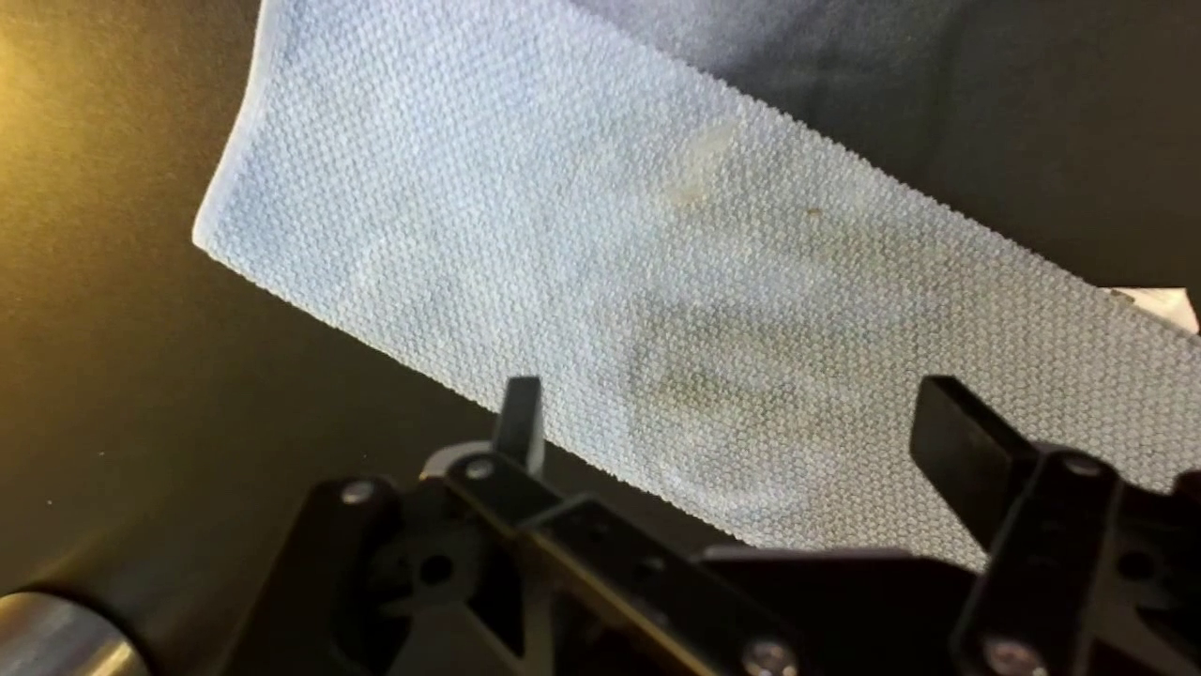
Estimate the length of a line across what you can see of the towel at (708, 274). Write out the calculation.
Physical size ≈ 17.5 cm
Opposite edges: (606, 470), (790, 119)
Size in pixels = √((790 - 606)² + (470 - 119)²) = 396 px
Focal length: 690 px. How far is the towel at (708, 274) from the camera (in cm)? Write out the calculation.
Distance = focal length · physical size / size in pixels = 690 · 17.5 / 396 = 30.5 cm
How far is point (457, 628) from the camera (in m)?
0.388
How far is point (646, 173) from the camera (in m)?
0.287
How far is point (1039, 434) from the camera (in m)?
0.283
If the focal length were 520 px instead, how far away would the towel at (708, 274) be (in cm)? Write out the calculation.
Distance = focal length · physical size / size in pixels = 520 · 17.5 / 396 = 23.0 cm
